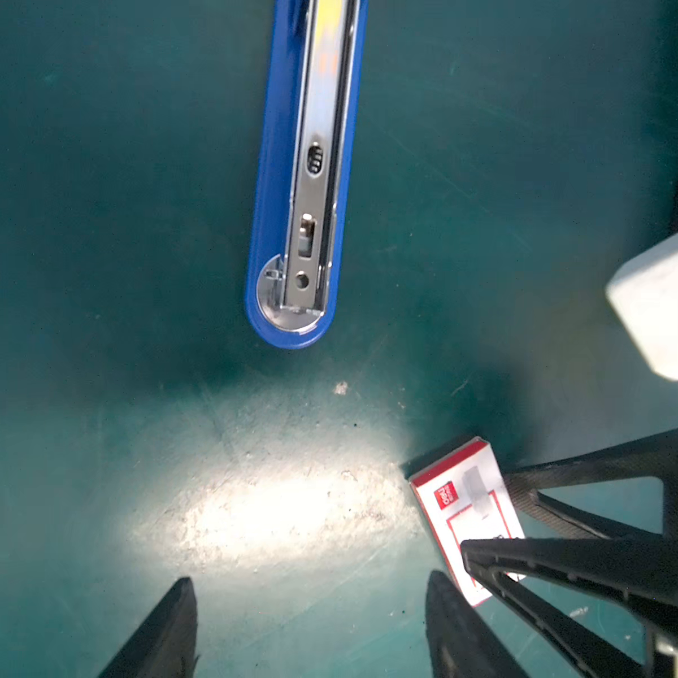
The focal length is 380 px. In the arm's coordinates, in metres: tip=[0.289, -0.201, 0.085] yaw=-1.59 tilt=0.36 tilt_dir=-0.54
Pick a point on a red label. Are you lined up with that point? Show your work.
Red label: pixel (446, 495)
Spot straight below the gripper: (273, 459)
Error right in the picture ≈ 0.079 m
Error up in the picture ≈ -0.018 m
Picture right, in the arm's axes = (cos(yaw), sin(yaw)) = (cos(-1.59), sin(-1.59)) = (-0.019, -1.000)
Picture up, in the arm's axes = (-sin(yaw), cos(yaw)) = (1.000, -0.019)
Move = error right × picture right + error up × picture up = 0.079 × (-0.019, -1.000) + (-0.018) × (1.000, -0.019) = (-0.020, -0.079) m
New position = tip + move = (0.289, -0.201) + (-0.020, -0.079) = (0.269, -0.280) m
Distance to move = √((-0.020)² + (-0.079)²) = 0.081 m
Lined up (within 0.02 m)? 0.081 ≥ 0.02, so no
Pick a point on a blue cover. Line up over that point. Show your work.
Blue cover: pixel (287, 38)
Spot straight below the gripper: (273, 459)
Error right in the picture ≈ 0.007 m
Error up in the picture ≈ 0.152 m
Picture right, in the arm's axes = (cos(yaw), sin(yaw)) = (cos(-1.59), sin(-1.59)) = (-0.019, -1.000)
Picture up, in the arm's axes = (-sin(yaw), cos(yaw)) = (1.000, -0.019)
Move = error right × picture right + error up × picture up = 0.007 × (-0.019, -1.000) + 0.152 × (1.000, -0.019) = (0.152, -0.010) m
New position = tip + move = (0.289, -0.201) + (0.152, -0.010) = (0.441, -0.211) m
Distance to move = √(0.152² + (-0.010)²) = 0.152 m
Lined up already (within 0.02 m)? 0.152 ≥ 0.02, so no
